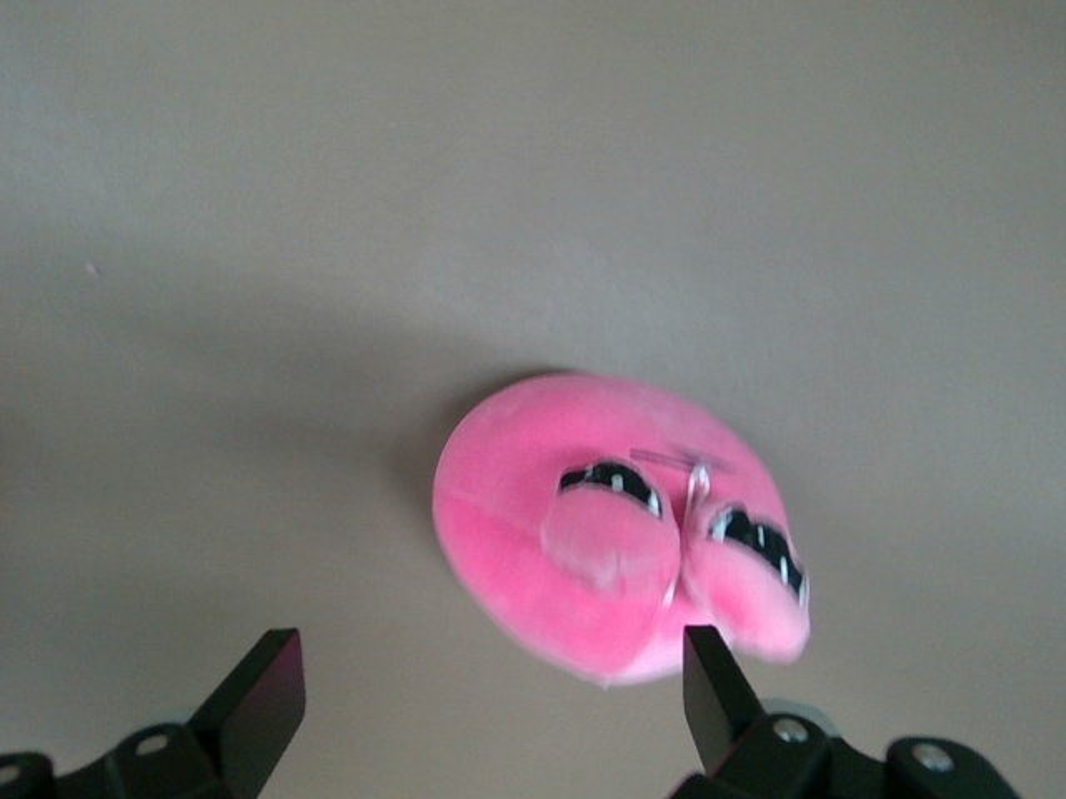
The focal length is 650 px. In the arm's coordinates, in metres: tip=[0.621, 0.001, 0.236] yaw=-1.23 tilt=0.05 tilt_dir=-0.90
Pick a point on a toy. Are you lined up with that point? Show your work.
Toy: at (608, 525)
Where the gripper would land: (497, 512)
Gap right in the picture ~ 0.038 m
Gap up in the picture ~ 0.013 m (as if seen from straight overhead; perspective puts the point's pixel below the landing spot)
Picture right, in the arm's axes = (cos(yaw), sin(yaw)) = (cos(-1.23), sin(-1.23)) = (0.334, -0.942)
Picture up, in the arm's axes = (-sin(yaw), cos(yaw)) = (0.942, 0.334)
Move = gap right * picture right + gap up * picture up = 0.038 * (0.334, -0.942) + 0.013 * (0.942, 0.334) = (0.025, -0.031) m
Goal = tip + move = (0.621, 0.001) + (0.025, -0.031) = (0.646, -0.030) m
Distance to move = sqrt(0.025**2 + (-0.031)**2) = 0.040 m
Lined up (within 0.02 m)? 0.040 >= 0.02, so no
